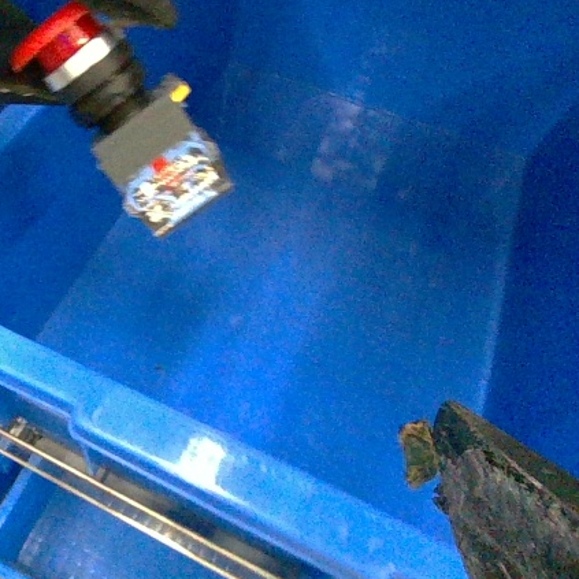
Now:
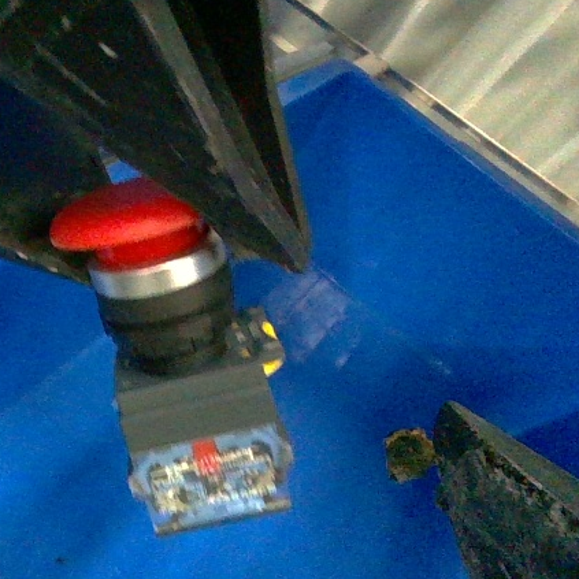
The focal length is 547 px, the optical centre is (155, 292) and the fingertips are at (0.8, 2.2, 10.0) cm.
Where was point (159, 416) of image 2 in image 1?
[122, 153]
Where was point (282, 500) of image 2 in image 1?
[226, 183]
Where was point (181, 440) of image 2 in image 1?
[143, 163]
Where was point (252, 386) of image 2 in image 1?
[170, 111]
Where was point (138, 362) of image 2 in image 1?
[98, 125]
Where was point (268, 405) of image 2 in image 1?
[185, 121]
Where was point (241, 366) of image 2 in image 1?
[157, 100]
